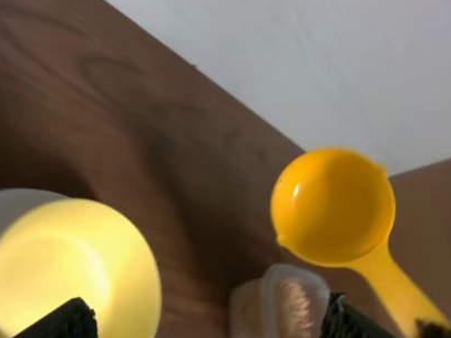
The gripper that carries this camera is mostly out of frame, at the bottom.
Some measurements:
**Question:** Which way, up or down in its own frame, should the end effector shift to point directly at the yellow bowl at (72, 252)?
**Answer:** For pointing at the yellow bowl at (72, 252), the required vertical shift in the end effector's frame is down.

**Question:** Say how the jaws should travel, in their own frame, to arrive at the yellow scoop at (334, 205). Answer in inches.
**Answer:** It's 2.8 inches right, 0.9 inches down and 4.4 inches forward.

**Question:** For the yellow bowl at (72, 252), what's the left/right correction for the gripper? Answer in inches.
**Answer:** Looks like 3.9 inches left.

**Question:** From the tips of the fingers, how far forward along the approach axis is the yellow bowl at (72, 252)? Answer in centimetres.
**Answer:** 14.2 centimetres in the pointing direction.

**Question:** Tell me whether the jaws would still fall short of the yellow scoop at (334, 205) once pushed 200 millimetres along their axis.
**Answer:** No

